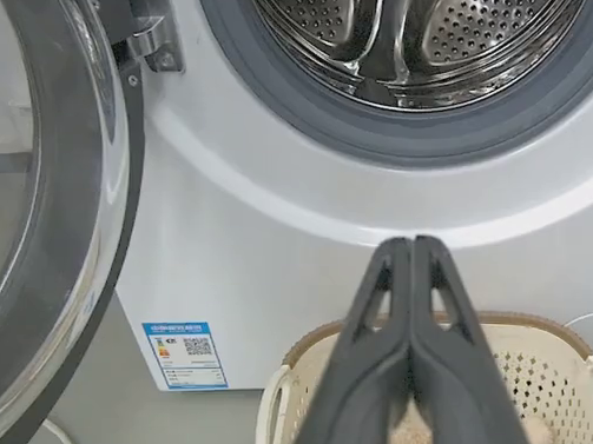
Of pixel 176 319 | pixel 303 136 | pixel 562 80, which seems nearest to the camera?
pixel 562 80

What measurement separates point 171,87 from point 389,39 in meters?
0.41

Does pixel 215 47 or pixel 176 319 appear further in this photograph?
pixel 176 319

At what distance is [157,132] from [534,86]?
1.011ft

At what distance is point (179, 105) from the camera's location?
49.4 centimetres

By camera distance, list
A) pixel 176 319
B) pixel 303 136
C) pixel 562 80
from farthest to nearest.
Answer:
pixel 176 319 → pixel 303 136 → pixel 562 80

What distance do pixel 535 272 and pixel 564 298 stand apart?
4.9 cm

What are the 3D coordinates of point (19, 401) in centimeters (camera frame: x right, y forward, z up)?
(-12.8, 30.2, -8.5)

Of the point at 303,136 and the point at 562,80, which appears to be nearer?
the point at 562,80

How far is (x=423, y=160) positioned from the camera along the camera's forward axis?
49.0cm

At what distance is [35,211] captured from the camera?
37.4cm

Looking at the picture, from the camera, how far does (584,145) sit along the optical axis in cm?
45.2

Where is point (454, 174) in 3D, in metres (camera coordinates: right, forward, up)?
(0.137, 0.491, 0.041)

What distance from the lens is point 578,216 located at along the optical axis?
18.63 inches

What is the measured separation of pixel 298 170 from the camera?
51.2 cm

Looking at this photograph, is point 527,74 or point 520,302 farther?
point 520,302

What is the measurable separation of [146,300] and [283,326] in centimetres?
13.4

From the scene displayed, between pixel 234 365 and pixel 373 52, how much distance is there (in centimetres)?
45.0

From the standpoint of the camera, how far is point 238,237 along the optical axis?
54.4 centimetres

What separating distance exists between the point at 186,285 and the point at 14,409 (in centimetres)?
28.9

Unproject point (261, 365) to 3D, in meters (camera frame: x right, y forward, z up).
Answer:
(-0.036, 0.648, -0.157)

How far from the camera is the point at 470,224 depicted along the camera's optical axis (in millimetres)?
514

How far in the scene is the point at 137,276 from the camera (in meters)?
0.59
